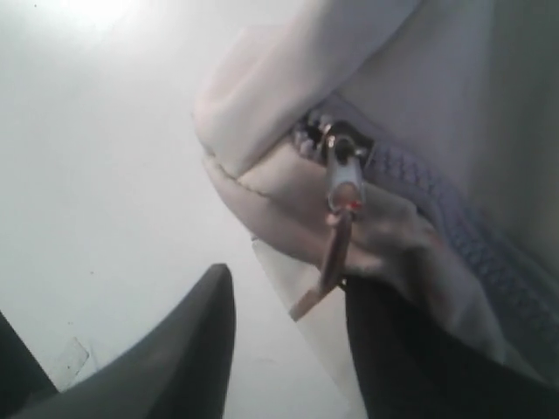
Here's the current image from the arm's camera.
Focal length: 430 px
(1) Depth reading at the spot at pixel (317, 154) in inches? Number only.
Solution: 4.0
(2) How far do you reckon the spot at pixel (35, 326) is from the spot at pixel (317, 154) in inches? Number only.
Solution: 12.4
(3) what depth is the spot at pixel (163, 305) at
Answer in inches. Number only.
Solution: 11.2
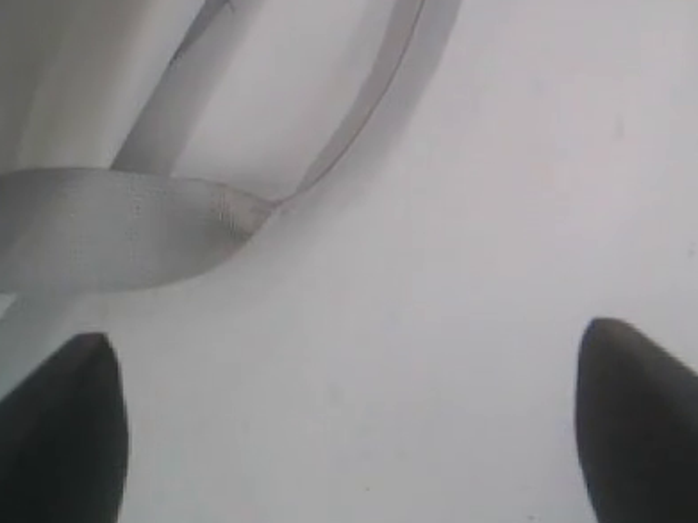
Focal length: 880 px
(4) Depth reading at the spot at pixel (116, 397) in inches? Number only.
Solution: 4.7
(5) How far do you reckon the spot at pixel (249, 436) is from the spot at pixel (486, 386) in inches? Number only.
Solution: 3.1
(6) what depth is the spot at pixel (293, 302) at
Answer in inches. Number only.
Solution: 11.5
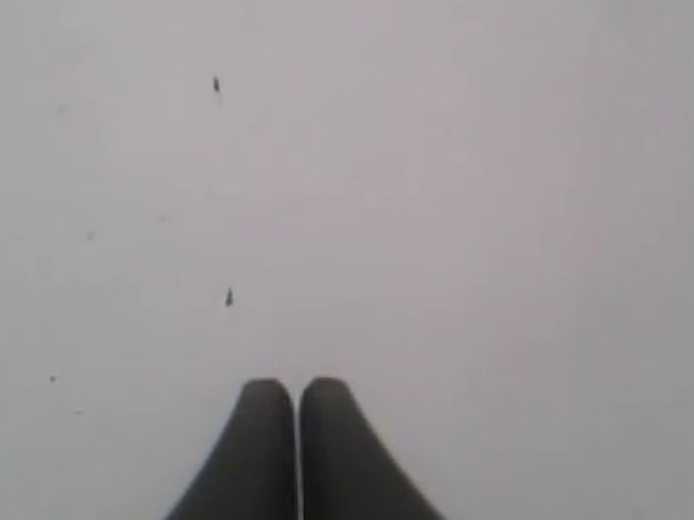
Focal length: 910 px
(7) Depth reading at the spot at pixel (113, 339) in inches? Number only.
Solution: 9.5
(8) How far do you reckon the spot at pixel (574, 150) is from the spot at pixel (243, 106) in inches? Number only.
Solution: 3.4
(9) what depth is the spot at pixel (619, 156) at
Answer in inches. Number only.
Solution: 9.5
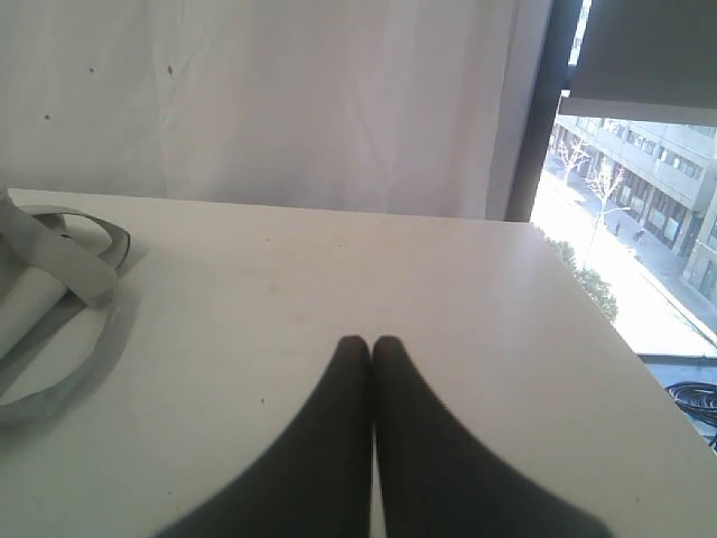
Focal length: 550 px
(10) Depth reading at the spot at pixel (136, 288) in inches? Number only.
Solution: 20.8
(11) How far do you reckon the spot at pixel (461, 413) is from the spot at pixel (136, 288) in inches? Number only.
Solution: 12.6
(12) what depth is the spot at pixel (102, 436) at
Answer in inches. Number only.
Solution: 14.3
